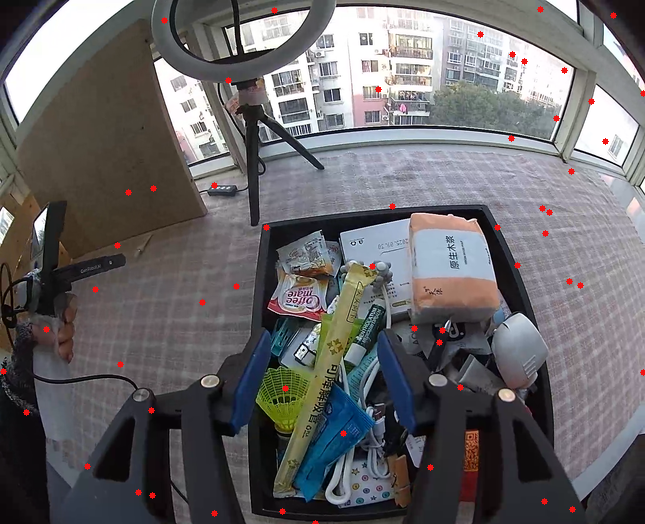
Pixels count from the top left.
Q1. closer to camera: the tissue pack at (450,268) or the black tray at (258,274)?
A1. Looks like the tissue pack.

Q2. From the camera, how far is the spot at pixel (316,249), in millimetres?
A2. It's about 299 millimetres away.

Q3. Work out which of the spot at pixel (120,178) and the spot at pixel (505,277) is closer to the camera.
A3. The spot at pixel (505,277) sits closer.

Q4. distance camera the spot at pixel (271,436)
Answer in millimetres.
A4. Looks like 207 millimetres.

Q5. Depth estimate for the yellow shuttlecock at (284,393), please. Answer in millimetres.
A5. Looks like 230 millimetres.

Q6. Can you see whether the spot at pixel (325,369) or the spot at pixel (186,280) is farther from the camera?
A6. It's the spot at pixel (186,280).

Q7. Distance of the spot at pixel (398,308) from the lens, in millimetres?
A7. It's 248 millimetres away.

